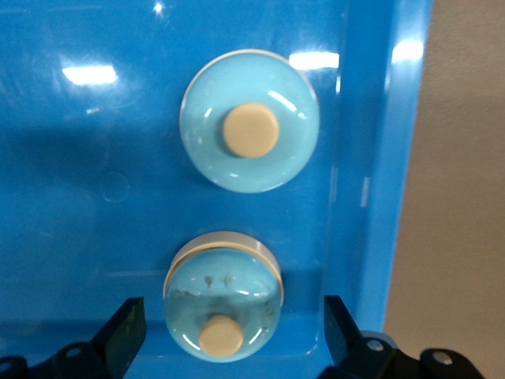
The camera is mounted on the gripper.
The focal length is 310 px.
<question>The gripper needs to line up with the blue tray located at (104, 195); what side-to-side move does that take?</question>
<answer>Left by 68 millimeters</answer>
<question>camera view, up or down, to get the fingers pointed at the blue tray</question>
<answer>Up</answer>
